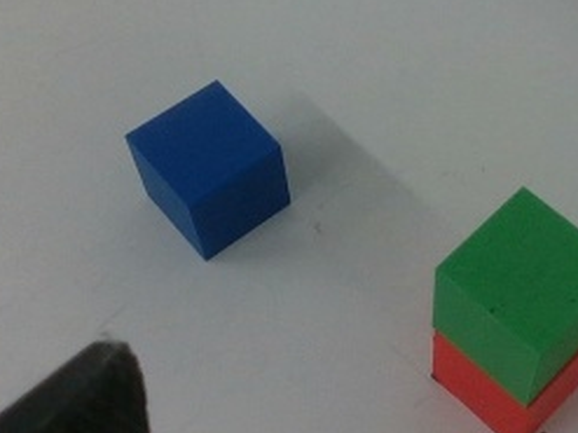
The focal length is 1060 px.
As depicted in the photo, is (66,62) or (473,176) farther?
(66,62)

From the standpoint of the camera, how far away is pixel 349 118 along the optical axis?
0.538 m

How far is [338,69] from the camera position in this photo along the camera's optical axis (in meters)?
0.553

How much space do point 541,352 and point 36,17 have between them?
13.91 inches

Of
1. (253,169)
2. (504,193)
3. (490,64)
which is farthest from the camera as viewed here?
(490,64)

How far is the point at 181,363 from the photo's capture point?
1.584 ft

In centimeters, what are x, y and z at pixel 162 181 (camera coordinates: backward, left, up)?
(-47.4, 5.5, 1.6)

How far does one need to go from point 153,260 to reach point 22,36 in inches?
6.25

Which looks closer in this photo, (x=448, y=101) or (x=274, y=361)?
(x=274, y=361)

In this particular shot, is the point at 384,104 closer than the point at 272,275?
No

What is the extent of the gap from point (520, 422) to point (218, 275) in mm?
158

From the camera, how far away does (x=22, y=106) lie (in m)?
0.560

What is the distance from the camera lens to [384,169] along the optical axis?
52.2 centimetres

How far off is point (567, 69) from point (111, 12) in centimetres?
24.8

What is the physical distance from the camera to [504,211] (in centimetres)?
38.7

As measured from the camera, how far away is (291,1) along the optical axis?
578 mm

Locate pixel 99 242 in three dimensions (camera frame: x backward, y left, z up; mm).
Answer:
(-517, 89, -12)

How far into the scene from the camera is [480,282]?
0.374 meters

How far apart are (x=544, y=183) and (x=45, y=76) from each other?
0.264 metres

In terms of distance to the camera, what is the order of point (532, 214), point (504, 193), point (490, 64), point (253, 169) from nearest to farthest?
point (532, 214) → point (253, 169) → point (504, 193) → point (490, 64)

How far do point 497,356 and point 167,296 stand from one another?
0.560 ft

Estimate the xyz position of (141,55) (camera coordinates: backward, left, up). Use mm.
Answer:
(-568, 77, 85)

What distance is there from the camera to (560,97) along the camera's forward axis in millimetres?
536
